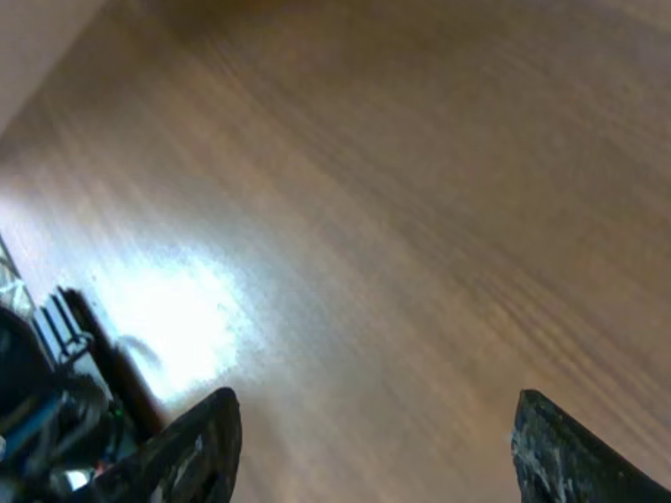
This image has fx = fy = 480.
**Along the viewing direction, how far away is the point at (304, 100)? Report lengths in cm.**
Looks like 53 centimetres.

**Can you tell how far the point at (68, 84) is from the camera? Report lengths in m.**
Maybe 0.76 metres.

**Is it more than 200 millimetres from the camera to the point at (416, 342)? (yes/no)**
yes

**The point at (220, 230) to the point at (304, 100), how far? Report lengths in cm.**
Just about 17 centimetres.

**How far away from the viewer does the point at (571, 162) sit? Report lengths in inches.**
15 inches.

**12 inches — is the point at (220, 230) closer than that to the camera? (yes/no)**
no

